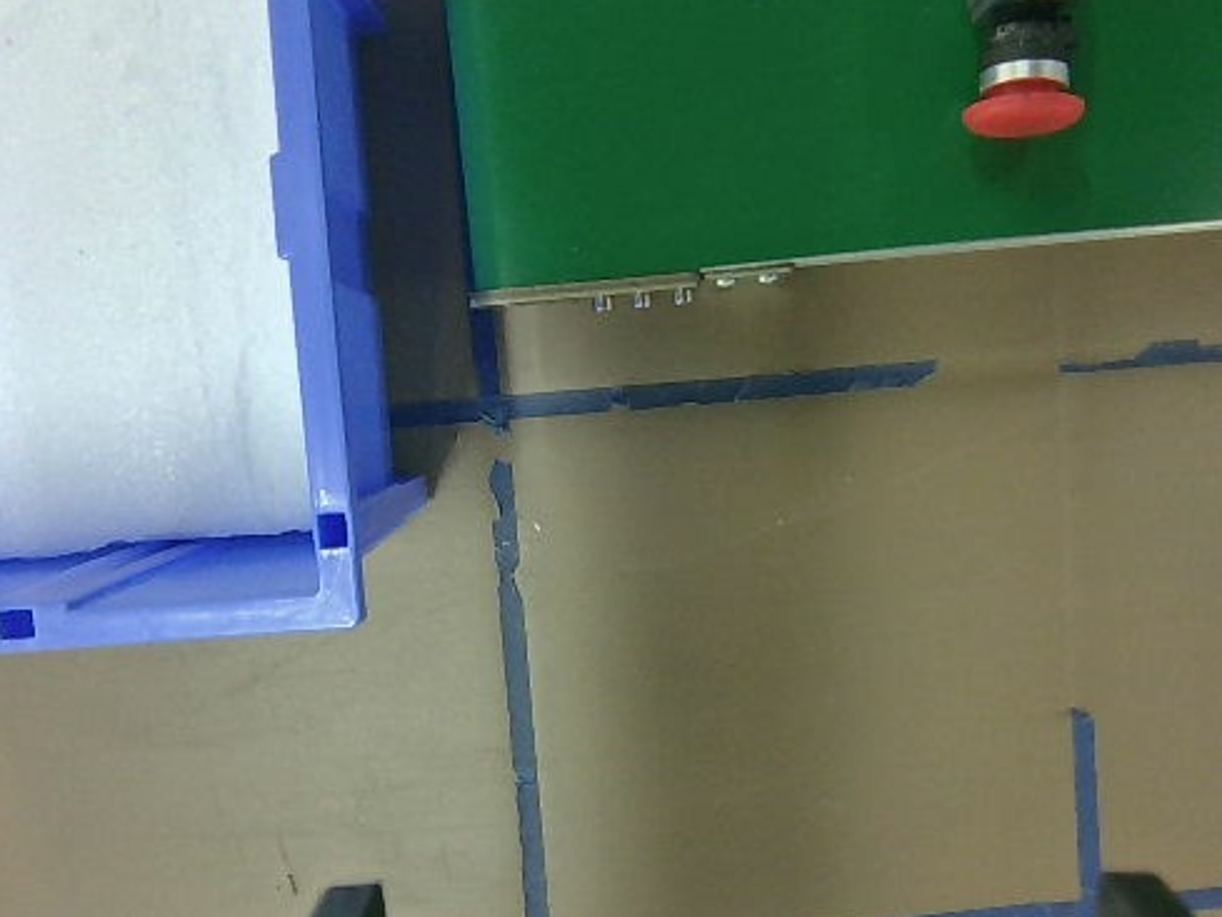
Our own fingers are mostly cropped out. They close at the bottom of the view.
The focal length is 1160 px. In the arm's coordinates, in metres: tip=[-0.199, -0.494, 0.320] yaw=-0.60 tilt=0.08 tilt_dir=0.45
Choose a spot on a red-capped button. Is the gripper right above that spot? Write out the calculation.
Red-capped button: at (1020, 111)
Spot straight below the gripper: (646, 596)
Offset right in the image ≈ 0.124 m
Offset up in the image ≈ 0.172 m
Image right, in the arm's axes = (cos(yaw), sin(yaw)) = (cos(-0.60), sin(-0.60)) = (0.825, -0.565)
Image up, in the arm's axes = (-sin(yaw), cos(yaw)) = (0.565, 0.825)
Move = offset right × image right + offset up × image up = 0.124 × (0.825, -0.565) + 0.172 × (0.565, 0.825) = (0.199, 0.072) m
Target = tip + move = (-0.199, -0.494) + (0.199, 0.072) = (0.000, -0.422) m
Length of the move = √(0.199² + 0.072²) = 0.212 m
Lined up (within 0.02 m)? 0.212 ≥ 0.02, so no
